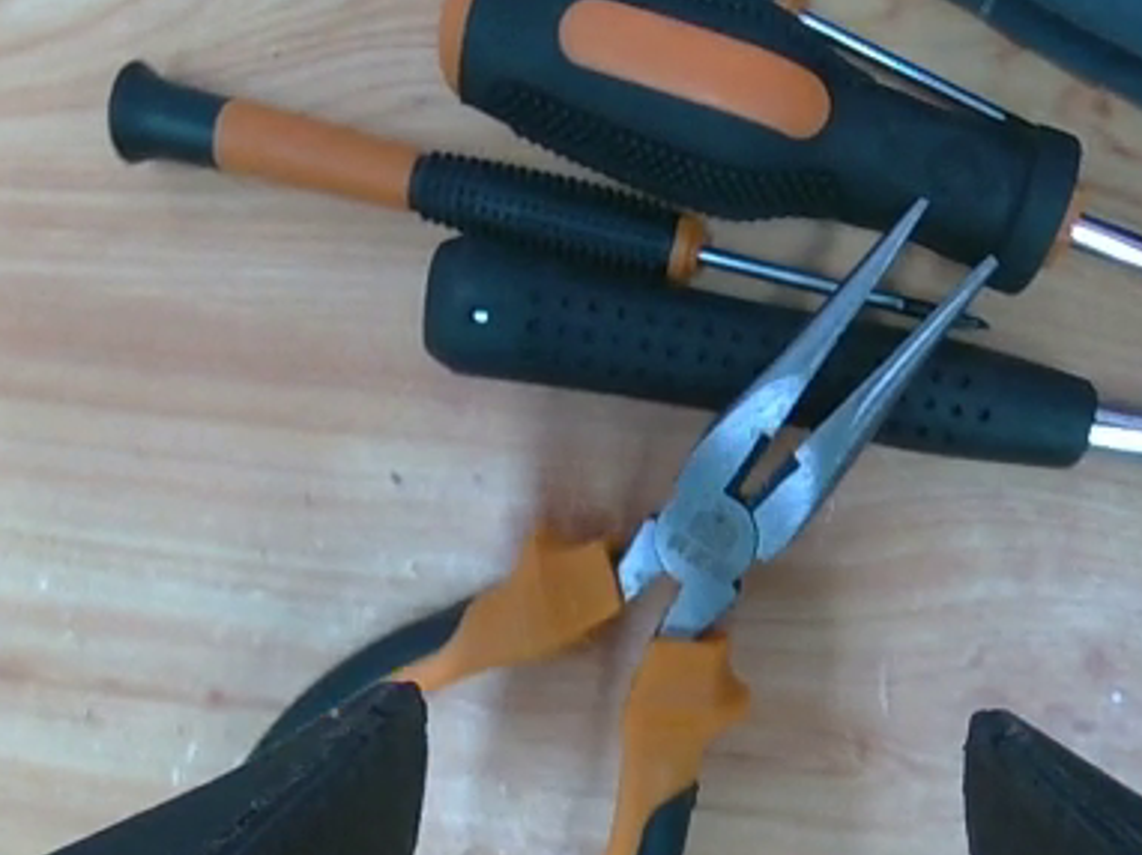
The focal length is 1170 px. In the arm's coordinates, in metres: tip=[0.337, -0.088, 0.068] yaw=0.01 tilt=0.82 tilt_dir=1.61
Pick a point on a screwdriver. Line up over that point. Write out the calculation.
Screwdriver: at (162, 121)
Spot straight below the gripper: (700, 690)
Offset right in the picture ≈ -0.087 m
Offset up in the picture ≈ 0.087 m
Picture right, in the arm's axes = (cos(yaw), sin(yaw)) = (cos(0.01), sin(0.01)) = (1.000, 0.010)
Picture up, in the arm's axes = (-sin(yaw), cos(yaw)) = (-0.010, 1.000)
Move = offset right × picture right + offset up × picture up = -0.087 × (1.000, 0.010) + 0.087 × (-0.010, 1.000) = (-0.088, 0.086) m
Goal = tip + move = (0.337, -0.088) + (-0.088, 0.086) = (0.249, -0.002) m
Length of the move = √((-0.088)² + 0.086²) = 0.123 m
Lined up already (within 0.02 m)? 0.123 ≥ 0.02, so no
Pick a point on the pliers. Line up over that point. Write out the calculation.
Pliers: at (715, 527)
Spot straight below the gripper: (700, 690)
Offset right in the picture ≈ 0.002 m
Offset up in the picture ≈ 0.025 m
Picture right, in the arm's axes = (cos(yaw), sin(yaw)) = (cos(0.01), sin(0.01)) = (1.000, 0.010)
Picture up, in the arm's axes = (-sin(yaw), cos(yaw)) = (-0.010, 1.000)
Move = offset right × picture right + offset up × picture up = 0.002 × (1.000, 0.010) + 0.025 × (-0.010, 1.000) = (0.002, 0.025) m
Goal = tip + move = (0.337, -0.088) + (0.002, 0.025) = (0.339, -0.063) m
Length of the move = √(0.002² + 0.025²) = 0.025 m
Lined up already (within 0.02 m)? 0.025 ≥ 0.02, so no
